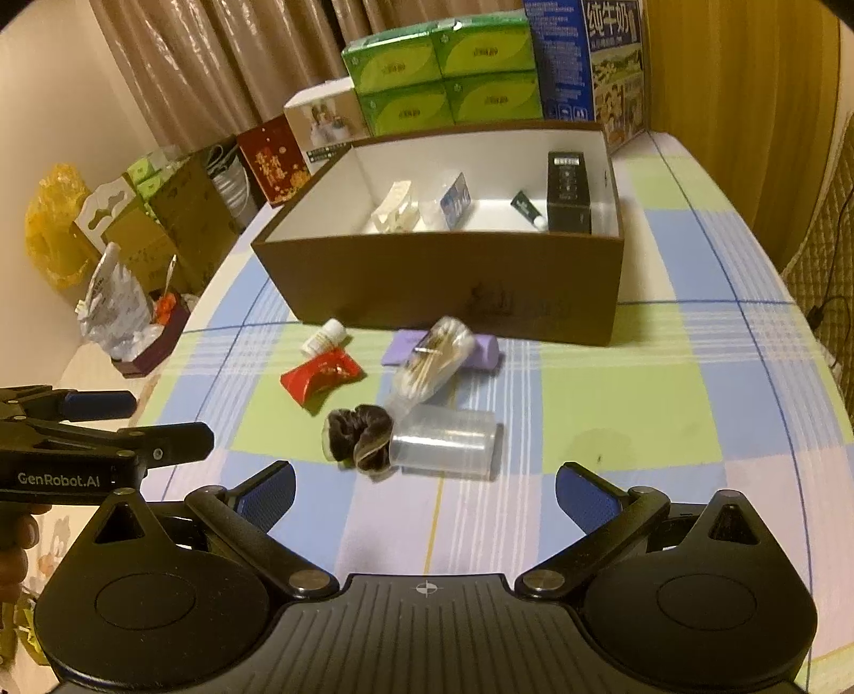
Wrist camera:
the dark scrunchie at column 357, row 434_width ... 5.2 centimeters
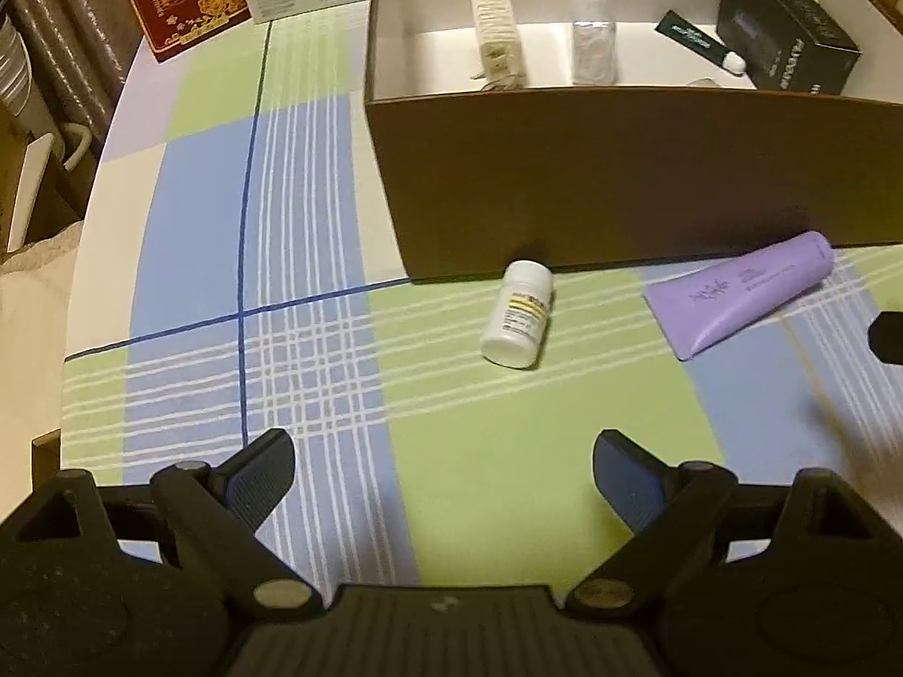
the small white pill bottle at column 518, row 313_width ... 2.8 centimeters
